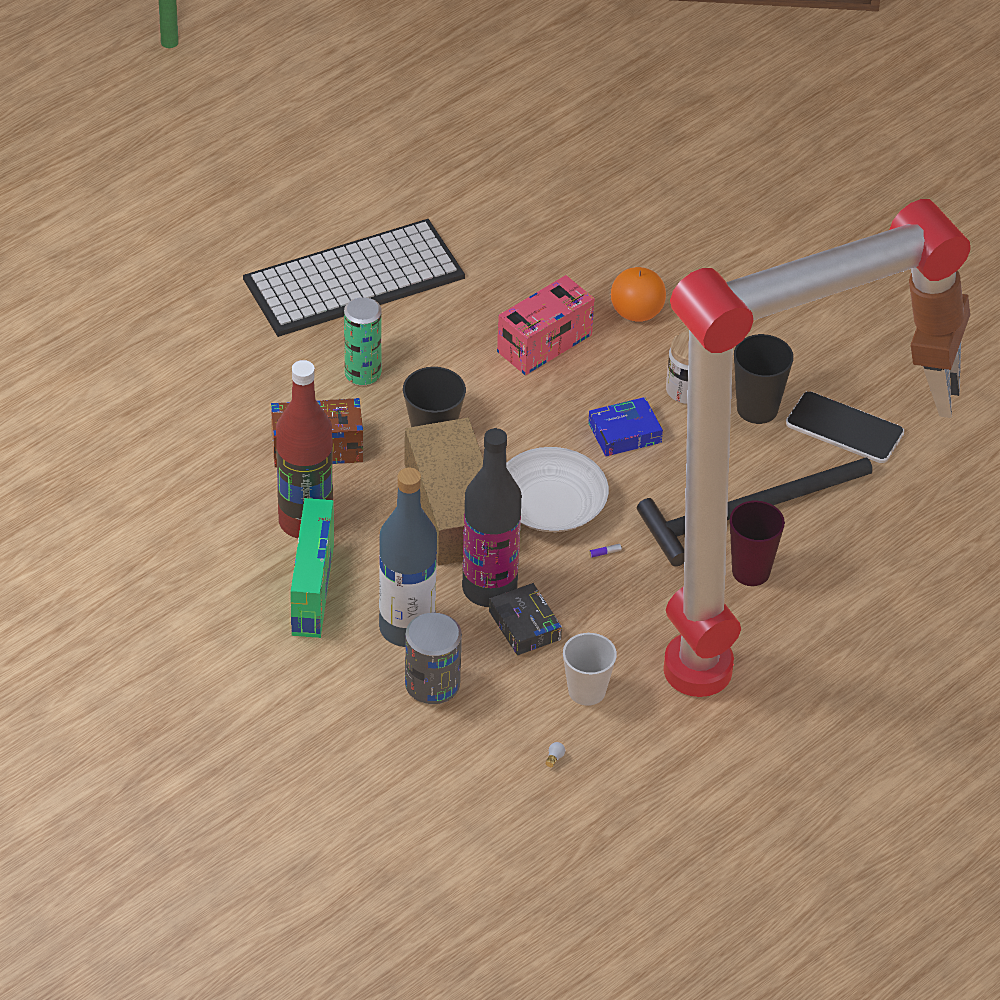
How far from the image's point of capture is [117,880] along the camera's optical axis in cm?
464.5

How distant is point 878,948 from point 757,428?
907 mm

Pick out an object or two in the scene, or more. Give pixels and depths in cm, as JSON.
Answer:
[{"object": "cup", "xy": [754, 541], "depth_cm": 492.2}, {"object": "box", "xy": [444, 478], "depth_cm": 502.5}]

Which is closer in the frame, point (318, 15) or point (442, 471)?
point (442, 471)

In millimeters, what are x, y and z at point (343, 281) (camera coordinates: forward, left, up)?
(5361, 230, 322)

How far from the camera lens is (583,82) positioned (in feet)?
18.69

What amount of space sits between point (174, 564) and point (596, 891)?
0.79 metres

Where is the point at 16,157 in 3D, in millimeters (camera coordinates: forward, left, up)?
(5545, 737, 522)

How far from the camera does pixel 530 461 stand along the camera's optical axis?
512.1 centimetres

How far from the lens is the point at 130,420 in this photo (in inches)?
204.11

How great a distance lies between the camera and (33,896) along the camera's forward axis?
4.62 m

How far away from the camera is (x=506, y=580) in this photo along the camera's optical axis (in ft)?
16.20

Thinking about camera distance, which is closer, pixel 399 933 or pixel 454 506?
pixel 399 933

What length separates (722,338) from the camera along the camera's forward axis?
4.35 metres

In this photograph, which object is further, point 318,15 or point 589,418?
point 318,15

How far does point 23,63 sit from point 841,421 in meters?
1.44

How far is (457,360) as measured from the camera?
17.330 ft

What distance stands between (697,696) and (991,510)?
1.809ft
